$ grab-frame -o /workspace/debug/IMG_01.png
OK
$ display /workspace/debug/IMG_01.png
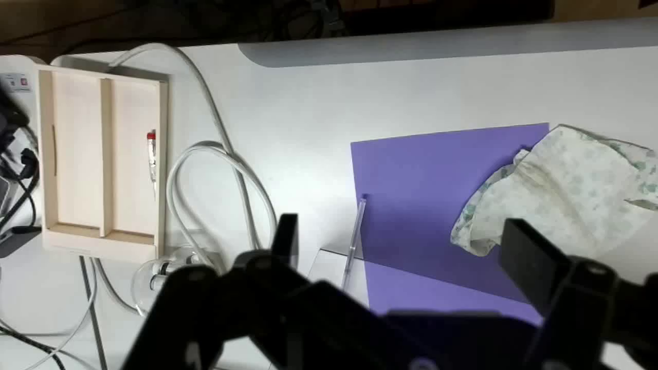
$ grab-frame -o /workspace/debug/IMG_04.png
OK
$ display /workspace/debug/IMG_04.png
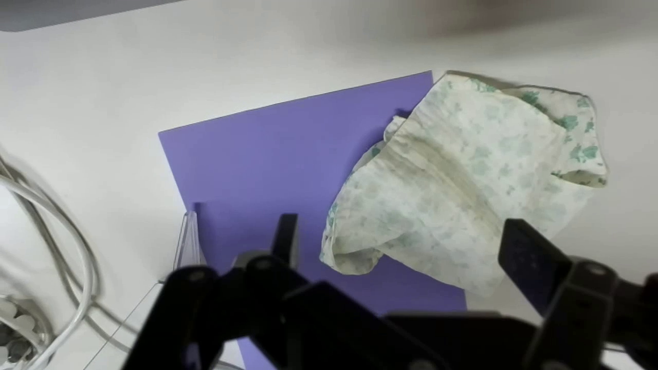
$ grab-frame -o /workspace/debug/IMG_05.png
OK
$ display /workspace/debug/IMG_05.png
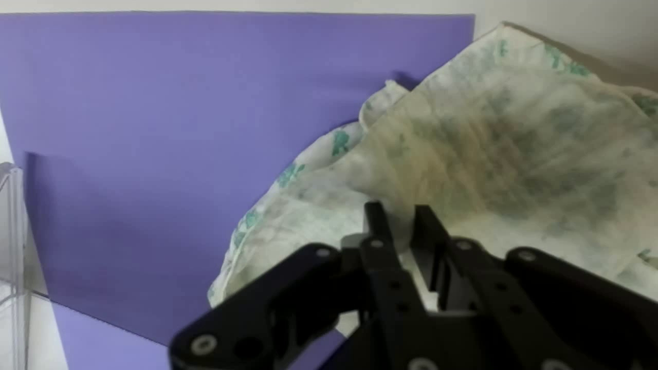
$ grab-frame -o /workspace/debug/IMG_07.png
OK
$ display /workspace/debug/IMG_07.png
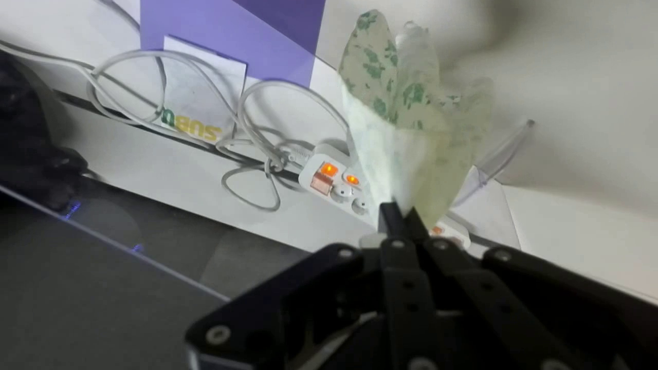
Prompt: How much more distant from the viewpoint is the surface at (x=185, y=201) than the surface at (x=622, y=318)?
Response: 65.3 centimetres

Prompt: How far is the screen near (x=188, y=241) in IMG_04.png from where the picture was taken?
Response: 37.8 centimetres

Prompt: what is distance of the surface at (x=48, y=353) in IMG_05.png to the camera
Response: 27.6 centimetres

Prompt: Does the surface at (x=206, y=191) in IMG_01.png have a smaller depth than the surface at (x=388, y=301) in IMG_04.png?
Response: no

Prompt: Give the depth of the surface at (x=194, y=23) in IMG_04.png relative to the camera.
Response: 32.5 centimetres

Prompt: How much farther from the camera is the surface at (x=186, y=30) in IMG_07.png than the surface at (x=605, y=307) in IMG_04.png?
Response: 45.9 centimetres

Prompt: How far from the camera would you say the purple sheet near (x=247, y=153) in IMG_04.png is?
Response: 35.9 centimetres

